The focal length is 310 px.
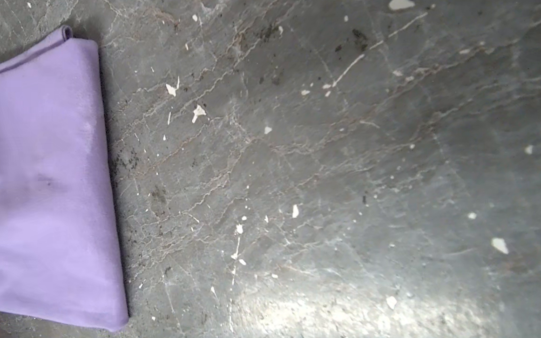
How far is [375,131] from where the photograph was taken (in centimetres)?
16.5

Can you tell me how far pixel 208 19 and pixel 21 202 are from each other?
0.19 metres

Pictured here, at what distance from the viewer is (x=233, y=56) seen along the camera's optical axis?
0.590ft

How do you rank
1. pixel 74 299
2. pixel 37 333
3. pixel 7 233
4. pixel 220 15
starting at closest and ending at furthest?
pixel 220 15, pixel 7 233, pixel 74 299, pixel 37 333

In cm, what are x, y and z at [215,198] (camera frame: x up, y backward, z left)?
(-1.8, -19.7, 3.6)

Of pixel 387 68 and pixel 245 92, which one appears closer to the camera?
pixel 387 68

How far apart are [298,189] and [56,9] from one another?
22.4 centimetres

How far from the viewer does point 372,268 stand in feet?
0.57

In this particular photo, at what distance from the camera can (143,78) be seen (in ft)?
0.66

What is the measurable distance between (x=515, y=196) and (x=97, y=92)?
23.5cm

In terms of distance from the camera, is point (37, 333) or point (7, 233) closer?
point (7, 233)

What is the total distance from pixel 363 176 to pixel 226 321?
0.410 ft

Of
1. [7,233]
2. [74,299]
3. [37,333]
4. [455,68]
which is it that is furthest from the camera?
[37,333]

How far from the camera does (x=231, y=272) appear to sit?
201 millimetres

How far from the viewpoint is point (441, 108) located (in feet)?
0.51

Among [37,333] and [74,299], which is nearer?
[74,299]

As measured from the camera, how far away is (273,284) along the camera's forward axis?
19.3cm

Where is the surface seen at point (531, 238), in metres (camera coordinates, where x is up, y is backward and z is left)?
(-0.027, -0.154, -0.101)

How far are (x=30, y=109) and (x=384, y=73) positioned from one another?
240mm

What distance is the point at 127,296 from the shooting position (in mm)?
235

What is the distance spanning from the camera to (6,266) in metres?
0.22

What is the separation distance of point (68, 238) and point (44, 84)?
111 millimetres

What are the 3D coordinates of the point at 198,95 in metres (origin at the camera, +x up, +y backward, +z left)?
(0.043, -0.190, 0.046)
